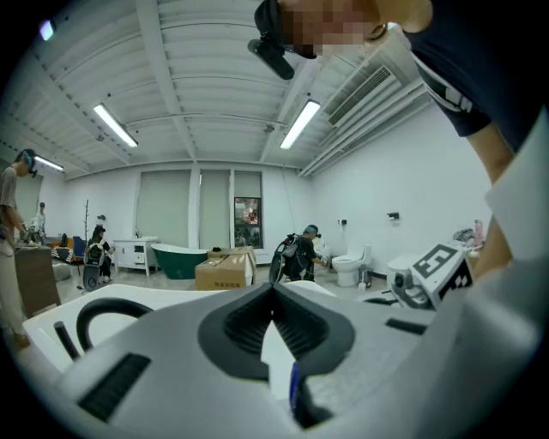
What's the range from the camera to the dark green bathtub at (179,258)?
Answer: 207.6 cm
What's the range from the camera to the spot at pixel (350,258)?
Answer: 201.4 cm
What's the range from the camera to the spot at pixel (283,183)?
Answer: 366.3 cm
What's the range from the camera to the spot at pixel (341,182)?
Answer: 275.3 cm
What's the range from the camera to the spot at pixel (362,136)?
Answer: 199.6 cm
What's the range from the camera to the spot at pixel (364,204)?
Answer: 223.1 cm
